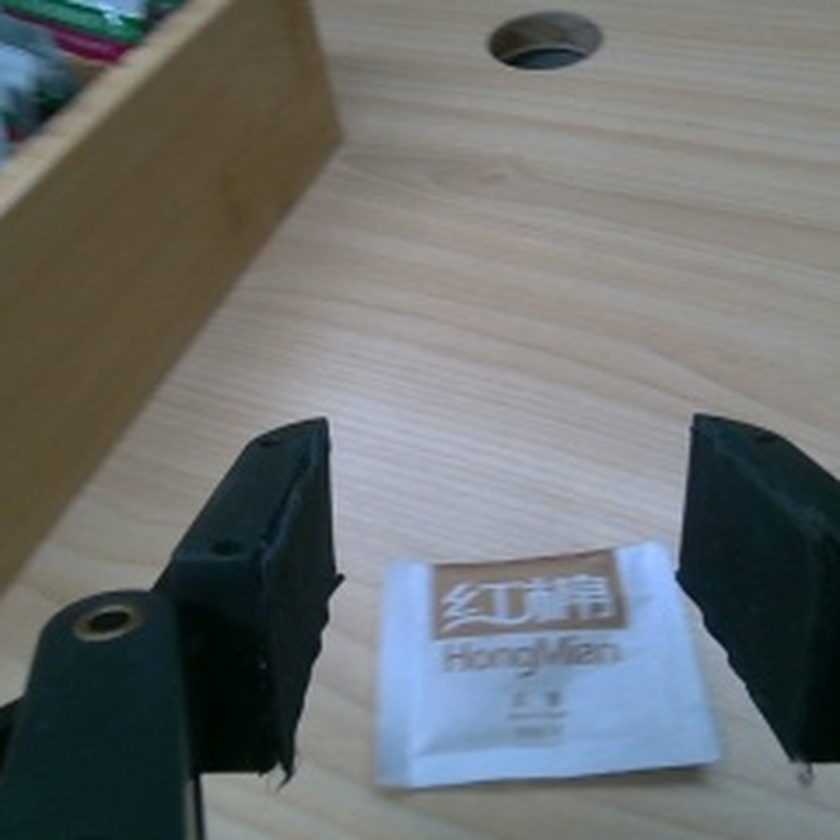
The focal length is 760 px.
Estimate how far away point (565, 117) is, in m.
0.295
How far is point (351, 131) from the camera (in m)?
0.305
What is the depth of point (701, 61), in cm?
30.9
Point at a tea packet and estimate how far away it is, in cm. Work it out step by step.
Position in the image: (533, 659)
Opposite edges: (378, 680), (695, 653)
Apparent size = sqrt((695 - 378)**2 + (680 - 653)**2) = 318 px
Physical size ~ 7.1 cm
Depth = focal length * physical size / apparent size = 760 * 7.1 / 318 = 17.0 cm
